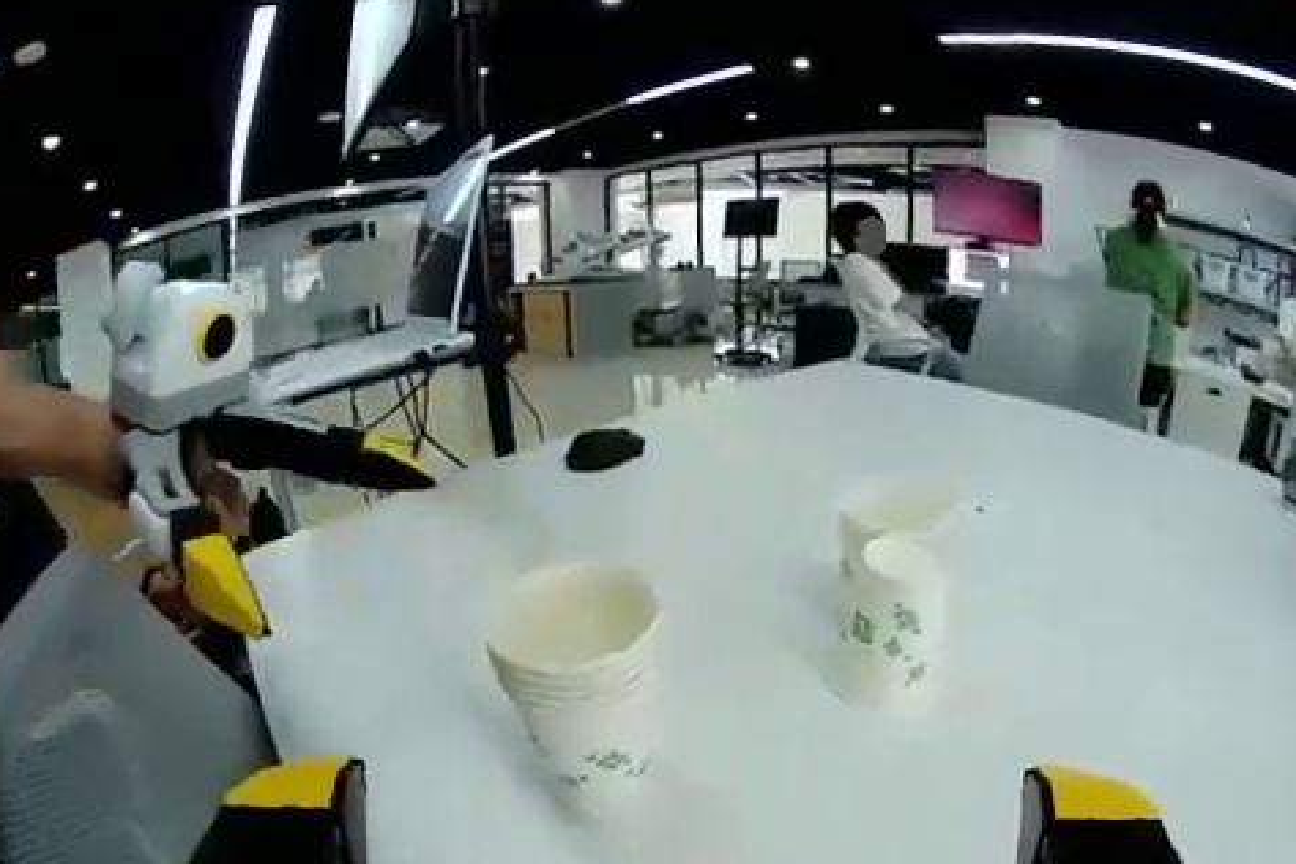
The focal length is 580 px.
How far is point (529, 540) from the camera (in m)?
0.505
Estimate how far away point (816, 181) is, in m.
5.101
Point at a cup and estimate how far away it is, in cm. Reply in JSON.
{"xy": [572, 638], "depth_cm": 25.4}
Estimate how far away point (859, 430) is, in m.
0.783
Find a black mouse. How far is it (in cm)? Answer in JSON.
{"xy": [597, 449], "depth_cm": 66.2}
